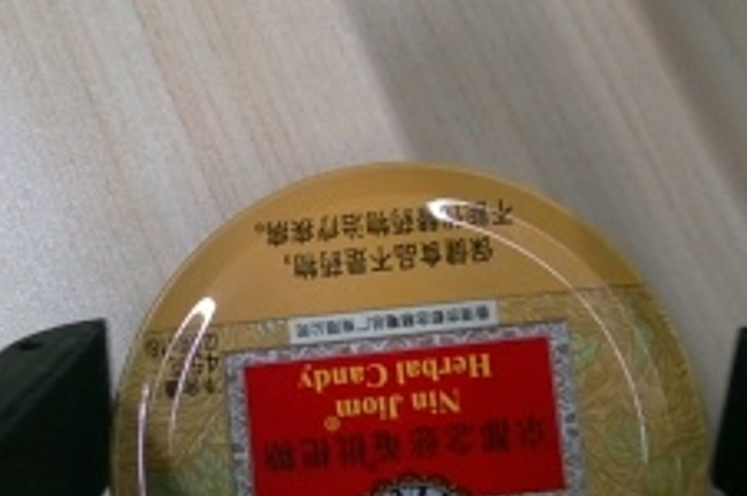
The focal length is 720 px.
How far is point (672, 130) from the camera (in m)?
0.111
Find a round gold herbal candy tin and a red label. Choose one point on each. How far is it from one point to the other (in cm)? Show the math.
Round gold herbal candy tin: pixel (408, 454), depth ≈ 8.4 cm
Red label: pixel (361, 418), depth ≈ 8.4 cm
Difference in the image plane ≈ 0.7 cm
Depth difference = 8.4 - 8.4 = 0.0 cm
Total distance = √(difference in the image plane² + depth difference²) = √(0.7² + 0.0²) = 0.7 cm
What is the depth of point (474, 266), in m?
0.086
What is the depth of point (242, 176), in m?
0.110
